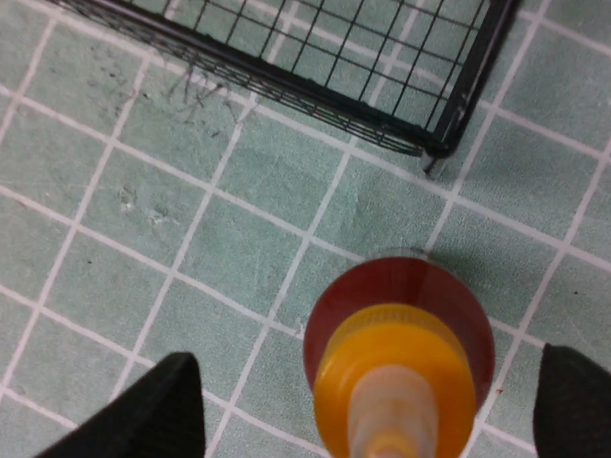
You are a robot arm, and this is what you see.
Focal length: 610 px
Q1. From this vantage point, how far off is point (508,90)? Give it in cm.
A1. 25.5 cm

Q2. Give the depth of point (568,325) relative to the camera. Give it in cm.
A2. 24.9 cm

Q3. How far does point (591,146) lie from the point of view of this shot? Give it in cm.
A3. 24.9 cm

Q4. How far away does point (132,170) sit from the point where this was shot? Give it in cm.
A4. 27.7 cm

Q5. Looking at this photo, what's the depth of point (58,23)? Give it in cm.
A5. 28.1 cm

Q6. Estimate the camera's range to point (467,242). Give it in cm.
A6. 25.6 cm

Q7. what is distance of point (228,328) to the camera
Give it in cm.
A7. 27.0 cm

